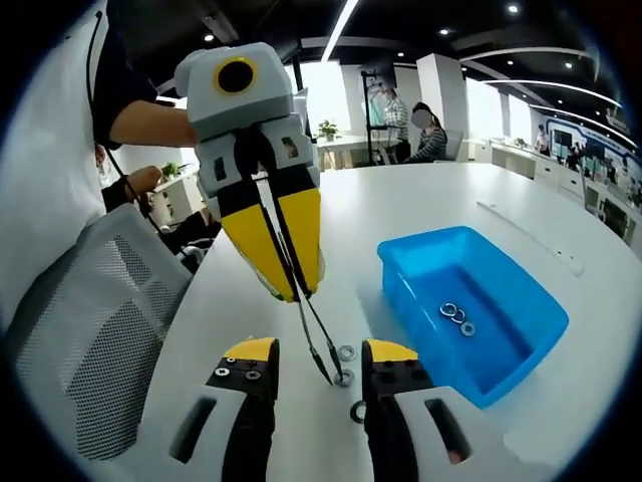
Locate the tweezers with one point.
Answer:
(328,342)

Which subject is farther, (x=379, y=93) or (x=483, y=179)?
(x=379, y=93)

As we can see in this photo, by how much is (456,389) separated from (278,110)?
21.7cm

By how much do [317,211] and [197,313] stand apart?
20.9 centimetres

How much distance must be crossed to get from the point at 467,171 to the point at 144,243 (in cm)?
94.7

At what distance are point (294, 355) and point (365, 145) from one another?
2260mm

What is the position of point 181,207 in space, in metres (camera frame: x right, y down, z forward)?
(-2.221, -0.597, 2.776)

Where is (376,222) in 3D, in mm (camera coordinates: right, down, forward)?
(92, -39, 349)

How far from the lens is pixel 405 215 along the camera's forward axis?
0.363m

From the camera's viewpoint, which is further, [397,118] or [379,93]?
[397,118]

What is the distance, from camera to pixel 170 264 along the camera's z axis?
0.253 meters

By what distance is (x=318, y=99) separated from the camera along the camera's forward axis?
3.493m

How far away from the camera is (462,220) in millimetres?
319

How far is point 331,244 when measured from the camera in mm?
307

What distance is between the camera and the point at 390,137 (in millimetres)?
1987

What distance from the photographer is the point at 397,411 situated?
4.9cm

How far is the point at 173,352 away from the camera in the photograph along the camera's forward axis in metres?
0.159

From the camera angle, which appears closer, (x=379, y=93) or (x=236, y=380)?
(x=236, y=380)
